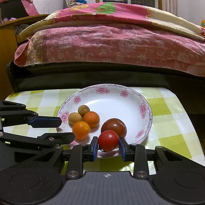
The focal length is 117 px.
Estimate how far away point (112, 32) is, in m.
0.248
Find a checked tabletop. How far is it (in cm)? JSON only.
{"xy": [167, 113], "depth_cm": 24.4}
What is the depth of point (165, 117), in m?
0.237
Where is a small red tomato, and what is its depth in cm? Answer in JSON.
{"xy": [108, 139], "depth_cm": 13.6}
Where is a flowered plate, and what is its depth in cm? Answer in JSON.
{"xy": [145, 124], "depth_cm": 19.6}
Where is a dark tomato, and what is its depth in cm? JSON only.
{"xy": [114, 127], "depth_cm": 17.5}
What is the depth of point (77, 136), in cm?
18.4
